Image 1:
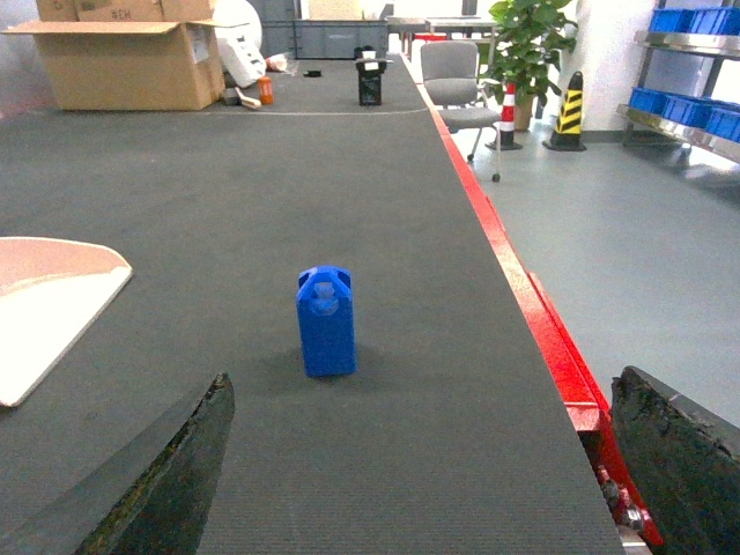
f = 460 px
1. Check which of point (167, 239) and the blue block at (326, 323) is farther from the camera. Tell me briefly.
Point (167, 239).
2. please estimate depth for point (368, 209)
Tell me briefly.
Looks like 0.776 m.
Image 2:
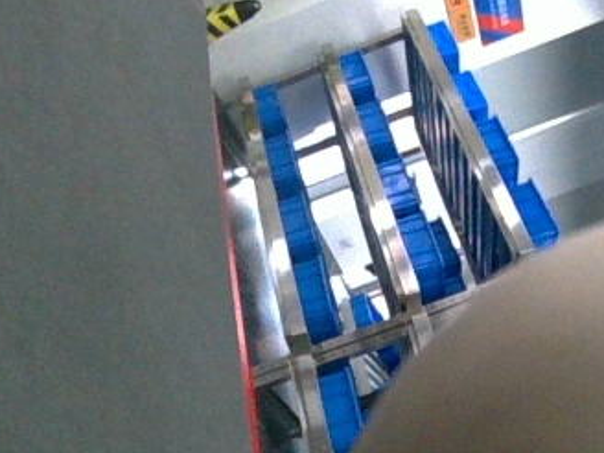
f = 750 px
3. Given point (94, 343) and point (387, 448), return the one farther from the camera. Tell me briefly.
Point (94, 343).
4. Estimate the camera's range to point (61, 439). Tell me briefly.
That's 0.437 m.
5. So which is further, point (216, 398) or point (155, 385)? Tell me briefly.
Point (216, 398) is further.
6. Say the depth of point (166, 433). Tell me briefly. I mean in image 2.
It's roughly 0.582 m from the lens.
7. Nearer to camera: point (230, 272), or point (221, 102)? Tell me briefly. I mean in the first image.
Pretty sure it's point (230, 272).
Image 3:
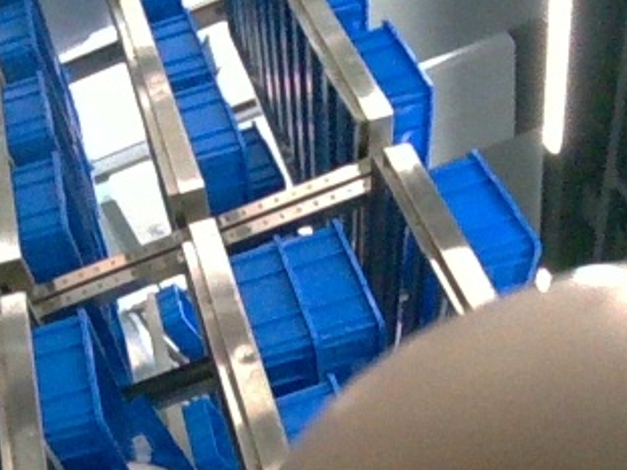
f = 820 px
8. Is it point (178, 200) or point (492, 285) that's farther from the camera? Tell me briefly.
Point (178, 200), I'd say.
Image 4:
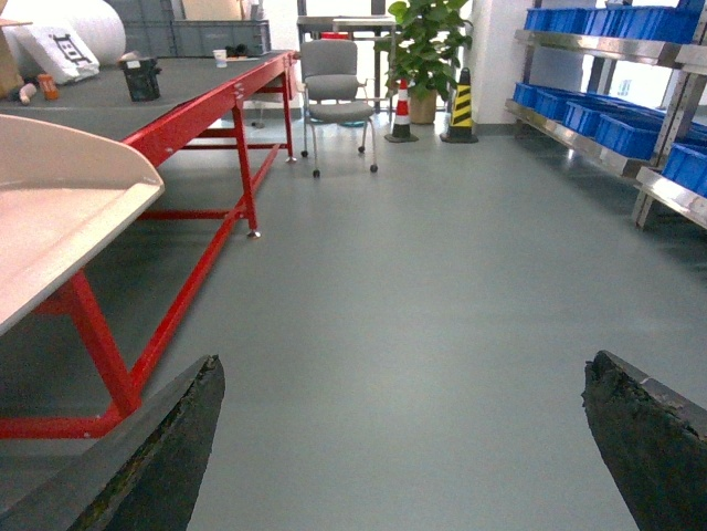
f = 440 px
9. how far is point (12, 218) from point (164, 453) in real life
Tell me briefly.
About 0.333 m, straight-line.
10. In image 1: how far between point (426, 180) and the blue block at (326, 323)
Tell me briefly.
Roughly 0.578 m in a straight line.
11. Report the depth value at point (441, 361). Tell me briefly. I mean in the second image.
Maybe 0.086 m.
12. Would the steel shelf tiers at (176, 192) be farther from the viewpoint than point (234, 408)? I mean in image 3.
Yes.
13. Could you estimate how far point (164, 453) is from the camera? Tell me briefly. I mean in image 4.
I'd estimate 0.075 m.
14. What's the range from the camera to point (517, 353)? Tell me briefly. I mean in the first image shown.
Somewhere near 0.444 m.
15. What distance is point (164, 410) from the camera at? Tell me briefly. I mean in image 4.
It's 0.078 m away.
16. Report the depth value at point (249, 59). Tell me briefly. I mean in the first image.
Close to 1.932 m.
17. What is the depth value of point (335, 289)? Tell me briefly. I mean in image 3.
I'd estimate 2.026 m.
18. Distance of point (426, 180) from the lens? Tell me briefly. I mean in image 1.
Roughly 0.895 m.
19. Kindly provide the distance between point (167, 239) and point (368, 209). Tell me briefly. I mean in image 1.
0.316 m or so.
